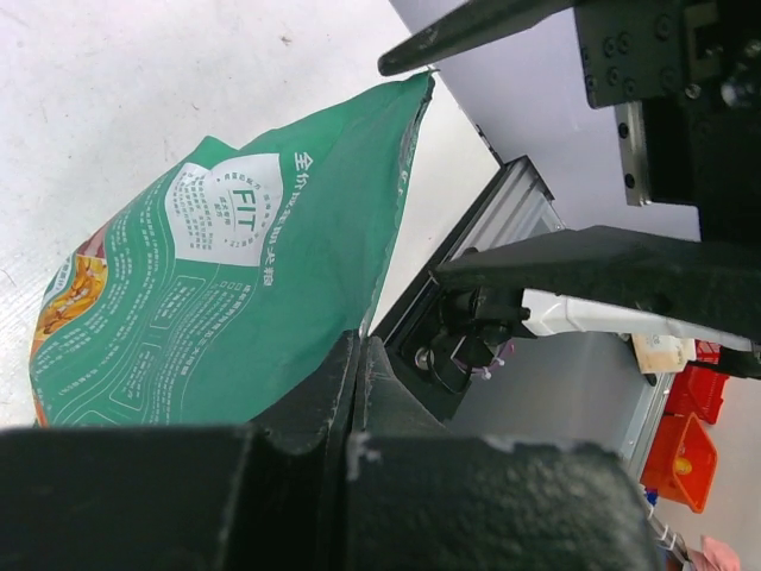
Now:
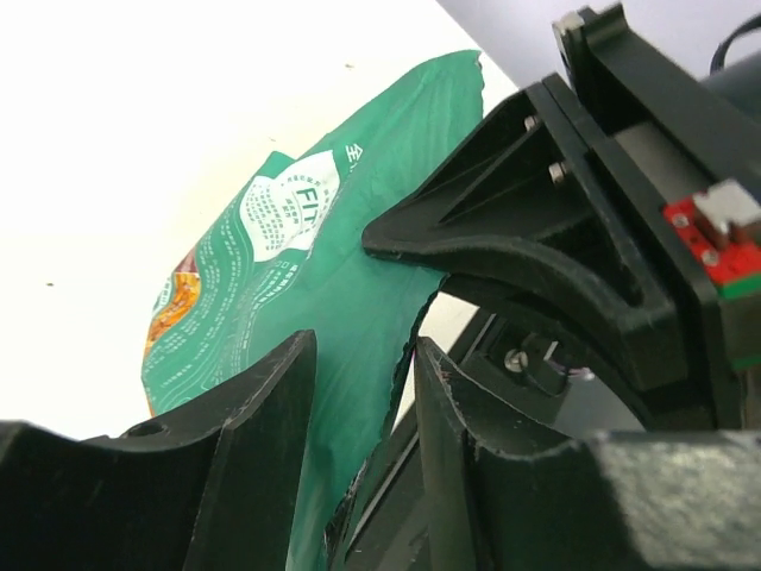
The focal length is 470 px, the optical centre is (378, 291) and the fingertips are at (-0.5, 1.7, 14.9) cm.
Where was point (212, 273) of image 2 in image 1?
[122, 262]
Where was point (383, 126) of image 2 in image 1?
[339, 142]
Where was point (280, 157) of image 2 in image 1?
[216, 145]
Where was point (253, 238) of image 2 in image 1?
[176, 232]
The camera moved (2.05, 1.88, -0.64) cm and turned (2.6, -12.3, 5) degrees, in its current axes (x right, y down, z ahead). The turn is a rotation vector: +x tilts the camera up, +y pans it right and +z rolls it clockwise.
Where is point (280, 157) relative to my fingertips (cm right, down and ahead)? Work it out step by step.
Same point in image 1: (216, 145)
Lens distortion: small
With the camera's turn undone = (216, 145) rotated by (-2.6, 12.3, -5) degrees = (314, 184)
Shift in x = 314 - 280 = 34 px
Pixels from centre = 314 - 378 = -64 px
Depth = (focal length × move right - pixels from centre × move ahead) / shift = (470 × 2.05 - (-64) × (-0.64)) / 34 = (963.5 - 40.96) / 34 = 922.54 / 34 = 27.1 cm
Right of the camera = (x - centre x) × depth / focal length = (280 - 378) × 27.1 / 470 = -5.7 cm
Down from the camera = (y - centre y) × depth / focal length = (157 - 291) × 27.1 / 470 = -7.7 cm
Offset = (right, down, depth) - fingertips = (-5.7, -7.7, 27.1) - (-0.5, 1.7, 14.9) = (-5.2, -9.4, 12.2) cm
Would closing now pinch that exact spot? no
